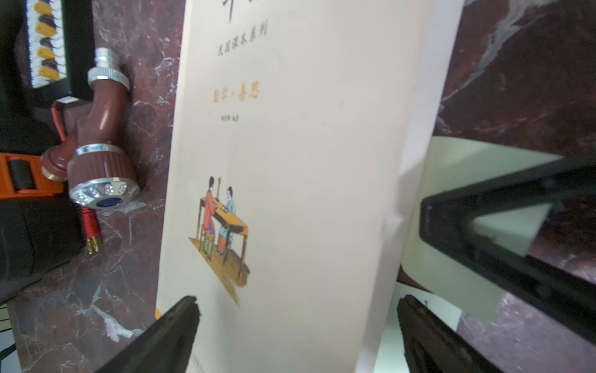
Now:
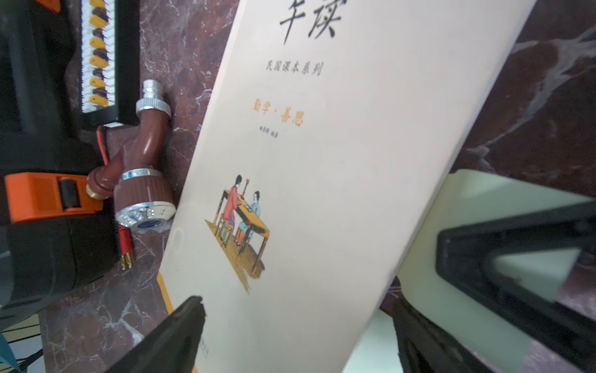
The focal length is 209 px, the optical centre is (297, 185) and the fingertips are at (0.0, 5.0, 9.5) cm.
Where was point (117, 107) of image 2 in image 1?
[69, 79]
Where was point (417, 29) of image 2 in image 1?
out of view
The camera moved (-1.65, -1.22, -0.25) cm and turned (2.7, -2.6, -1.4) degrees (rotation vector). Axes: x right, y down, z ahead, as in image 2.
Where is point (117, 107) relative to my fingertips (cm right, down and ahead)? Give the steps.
Match in image 1: (69, 79)
Lens distortion: small
With the camera's turn undone = (69, 79) rotated by (-2.7, 2.6, 1.4) degrees = (96, 91)
Parallax in x = 96 - 117 = -21 px
Pixels from centre = 96 - 297 = -201 px
Depth = (focal length · move right - pixels from centre · move ahead) / parallax = (209 · (-1.65) - (-201) · (-0.25)) / (-21) = (-344.85 - 50.25) / (-21) = -395.1 / (-21) = 18.8 cm
Right of the camera ≈ -16.2 cm
Down from the camera ≈ -6.6 cm
Offset = (right, down, depth) - fingertips = (-16.2, -6.6, 18.8) - (0.0, 5.0, 9.5) = (-16.2, -11.6, 9.3) cm
Between the fingers? no
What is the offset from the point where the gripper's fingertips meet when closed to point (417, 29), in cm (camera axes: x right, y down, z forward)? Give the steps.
Match in image 1: out of view, so can't triangulate
Depth ≈ 8.3 cm
Right of the camera ≈ 4.8 cm
Down from the camera ≈ -5.8 cm
Offset = (right, down, depth) - fingertips = (4.8, -5.8, 8.3) - (0.0, 5.0, 9.5) = (4.8, -10.8, -1.2) cm
Between the fingers? no
